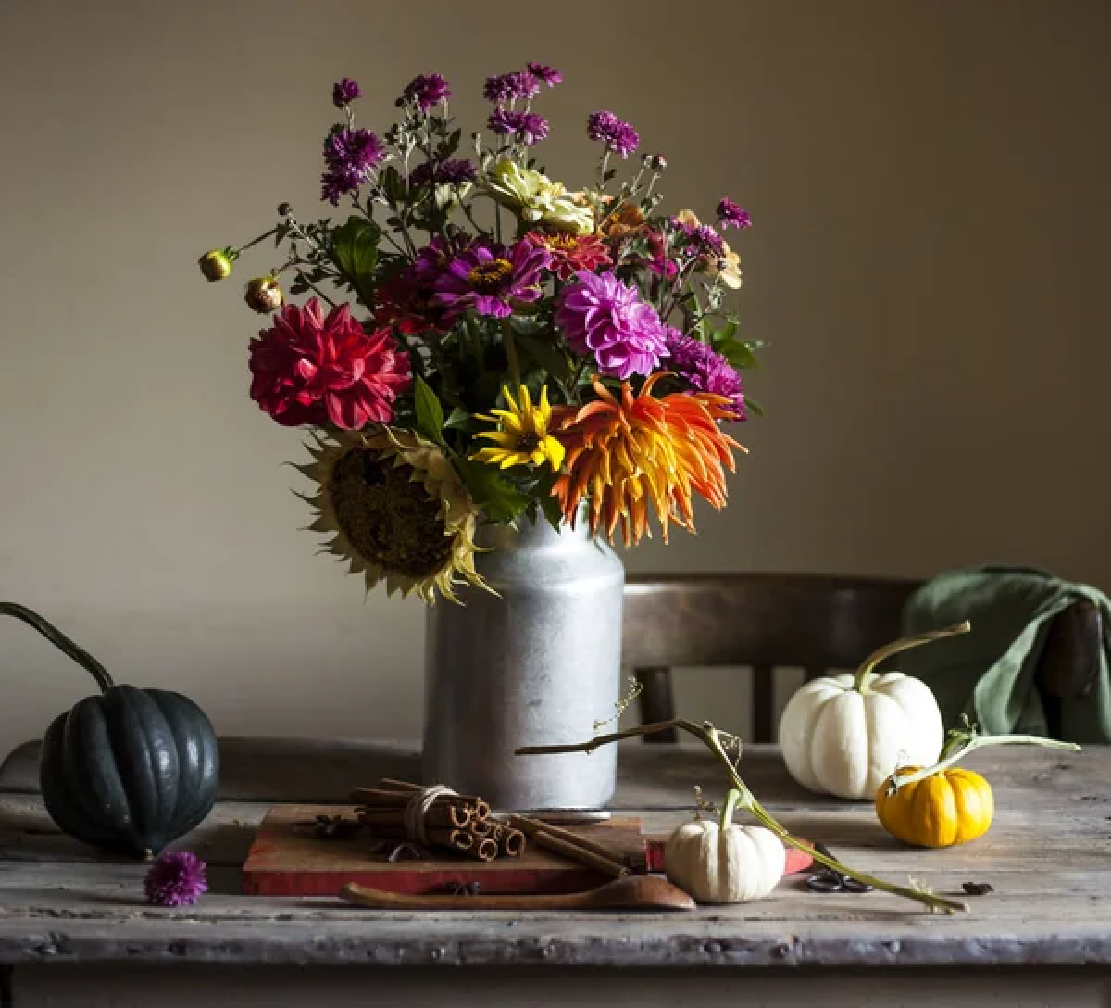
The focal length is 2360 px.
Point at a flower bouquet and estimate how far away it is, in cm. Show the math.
Pixel: (500, 403)
Edges: (445, 80), (545, 803)
Apparent size = sqrt((545 - 445)**2 + (803 - 80)**2) = 730 px
Real size ~ 48.3 cm
Distance from the camera = focal length * real size / apparent size = 2360 * 48.3 / 730 = 156.1 cm
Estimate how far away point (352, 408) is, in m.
1.50
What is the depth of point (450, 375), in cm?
157.8
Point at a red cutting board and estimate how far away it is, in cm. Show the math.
Pixel: (354, 860)
Edges: (249, 860), (810, 860)
Apparent size = 810 - 249 = 561 px
Real size ~ 35.7 cm
Distance from the camera = focal length * real size / apparent size = 2360 * 35.7 / 561 = 150.2 cm
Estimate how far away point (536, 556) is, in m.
1.60
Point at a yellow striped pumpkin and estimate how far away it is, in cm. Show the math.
Pixel: (937, 808)
Edges: (876, 814), (993, 803)
Apparent size = sqrt((993 - 876)**2 + (814 - 803)**2) = 118 px
Real size ~ 7.9 cm
Distance from the camera = focal length * real size / apparent size = 2360 * 7.9 / 118 = 158.0 cm
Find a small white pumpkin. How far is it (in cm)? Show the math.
Pixel: (861, 725)
Edges: (787, 771), (969, 627)
Apparent size = sqrt((969 - 787)**2 + (771 - 627)**2) = 232 px
Real size ~ 16.6 cm
Distance from the camera = focal length * real size / apparent size = 2360 * 16.6 / 232 = 168.9 cm
